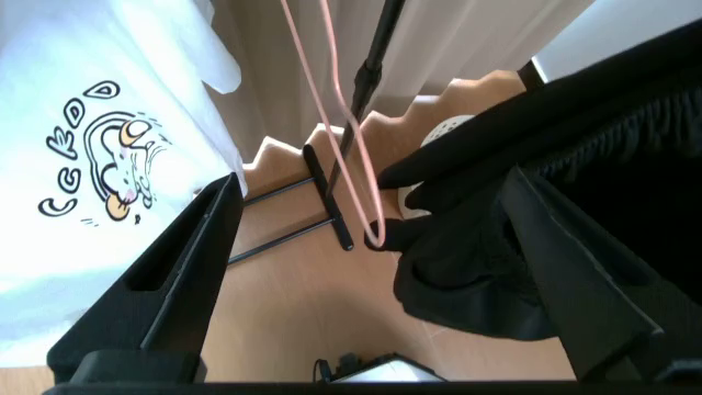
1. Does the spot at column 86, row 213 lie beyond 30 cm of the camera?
yes
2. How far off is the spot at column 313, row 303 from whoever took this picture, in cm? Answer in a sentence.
The range from the camera to the spot at column 313, row 303 is 122.0 cm.
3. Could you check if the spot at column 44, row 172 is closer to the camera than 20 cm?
no
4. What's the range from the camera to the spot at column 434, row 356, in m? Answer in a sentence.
The range from the camera to the spot at column 434, row 356 is 1.234 m.
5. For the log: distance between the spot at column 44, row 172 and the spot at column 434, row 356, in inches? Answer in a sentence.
The spot at column 44, row 172 and the spot at column 434, row 356 are 47.7 in apart.
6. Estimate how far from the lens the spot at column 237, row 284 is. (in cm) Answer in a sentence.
Measured from the camera, the spot at column 237, row 284 is 119.9 cm away.
